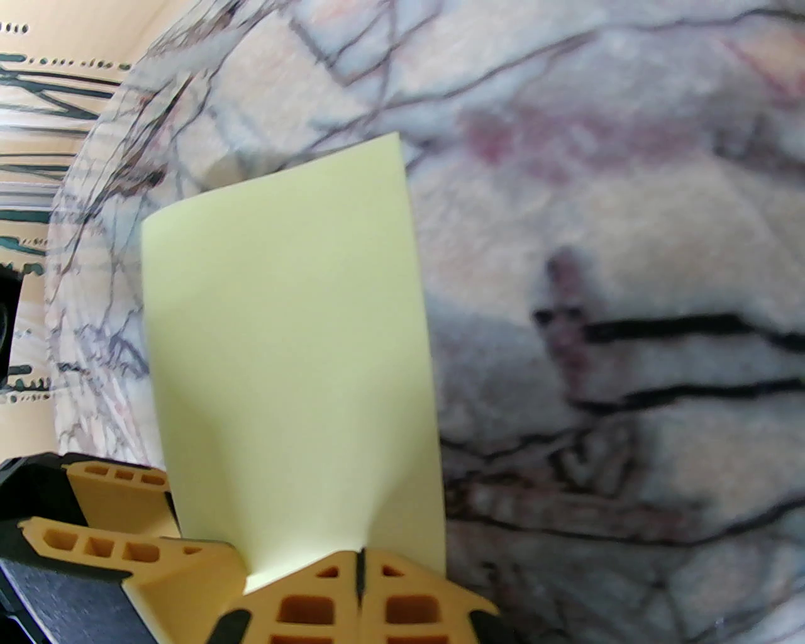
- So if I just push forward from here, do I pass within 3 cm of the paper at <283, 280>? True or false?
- false
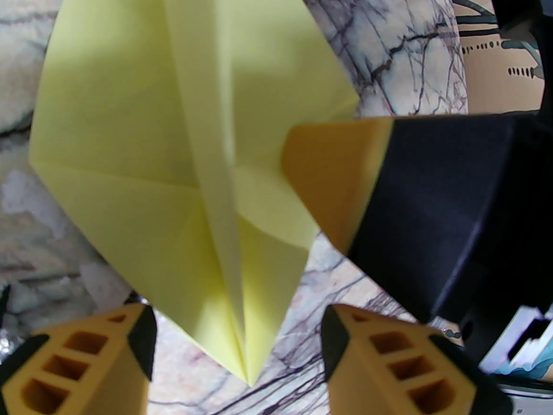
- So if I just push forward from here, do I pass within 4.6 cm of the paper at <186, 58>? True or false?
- false
